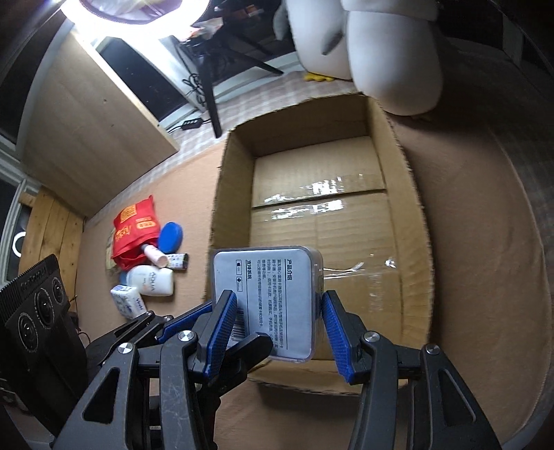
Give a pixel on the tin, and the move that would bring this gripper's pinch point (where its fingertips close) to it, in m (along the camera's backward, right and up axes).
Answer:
(270, 294), offset (0.019, -0.005, 0.006)

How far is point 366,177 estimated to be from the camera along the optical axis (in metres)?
0.205

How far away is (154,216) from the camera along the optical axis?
13.06 inches

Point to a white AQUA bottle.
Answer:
[152, 280]

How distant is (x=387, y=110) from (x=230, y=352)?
0.951ft

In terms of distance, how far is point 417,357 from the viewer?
61 mm

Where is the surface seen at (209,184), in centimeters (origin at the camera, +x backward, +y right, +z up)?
(-30.8, -10.5, 8.2)

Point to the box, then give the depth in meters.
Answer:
(319, 222), 0.215 meters

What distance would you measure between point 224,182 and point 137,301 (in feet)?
0.767

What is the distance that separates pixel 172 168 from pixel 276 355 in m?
0.410

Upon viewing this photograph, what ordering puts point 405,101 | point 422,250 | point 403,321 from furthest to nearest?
1. point 405,101
2. point 403,321
3. point 422,250

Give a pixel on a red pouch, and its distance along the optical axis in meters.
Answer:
[133, 228], 0.298 meters

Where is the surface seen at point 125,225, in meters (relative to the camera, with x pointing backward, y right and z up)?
(-0.297, -0.262, 0.021)

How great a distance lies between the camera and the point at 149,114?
31.3 centimetres

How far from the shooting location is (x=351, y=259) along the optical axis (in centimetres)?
19.0

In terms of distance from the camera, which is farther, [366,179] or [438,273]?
[366,179]

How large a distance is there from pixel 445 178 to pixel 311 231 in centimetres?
16.5

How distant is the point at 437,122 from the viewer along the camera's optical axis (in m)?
0.189

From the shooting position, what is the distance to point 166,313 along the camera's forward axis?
0.889ft

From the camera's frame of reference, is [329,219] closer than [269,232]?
Yes

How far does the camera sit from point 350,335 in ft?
0.241

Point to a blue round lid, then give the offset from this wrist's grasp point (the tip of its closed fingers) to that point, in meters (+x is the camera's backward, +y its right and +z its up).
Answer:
[170,236], offset (-0.164, -0.164, 0.039)
